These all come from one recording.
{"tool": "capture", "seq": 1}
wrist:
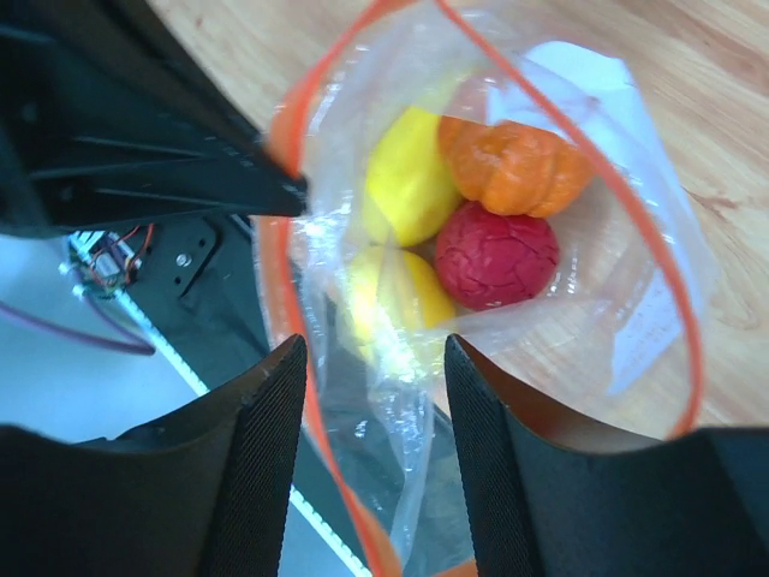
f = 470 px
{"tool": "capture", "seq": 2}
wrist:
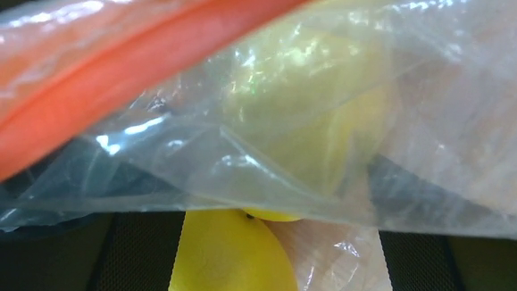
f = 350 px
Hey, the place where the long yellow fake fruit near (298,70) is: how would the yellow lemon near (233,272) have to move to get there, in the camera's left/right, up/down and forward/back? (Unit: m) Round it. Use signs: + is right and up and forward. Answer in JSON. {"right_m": 0.03, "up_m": 0.09, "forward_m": 0.02}
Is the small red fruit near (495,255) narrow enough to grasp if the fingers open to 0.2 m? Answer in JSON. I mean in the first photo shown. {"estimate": true}
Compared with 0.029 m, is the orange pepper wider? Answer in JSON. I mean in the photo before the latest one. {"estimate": true}
